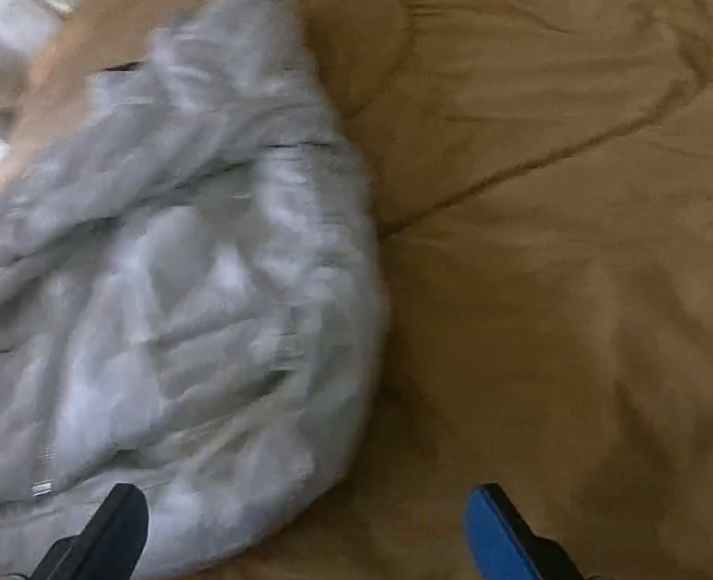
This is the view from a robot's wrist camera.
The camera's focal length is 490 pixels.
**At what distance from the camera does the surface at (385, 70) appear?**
379 millimeters

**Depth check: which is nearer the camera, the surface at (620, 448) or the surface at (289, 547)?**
The surface at (620, 448)

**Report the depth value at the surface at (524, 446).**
191 millimeters

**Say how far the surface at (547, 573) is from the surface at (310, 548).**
156 millimeters

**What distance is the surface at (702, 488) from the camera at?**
149 millimeters

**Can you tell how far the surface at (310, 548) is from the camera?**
199 millimeters

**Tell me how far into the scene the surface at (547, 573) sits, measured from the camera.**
72 millimeters

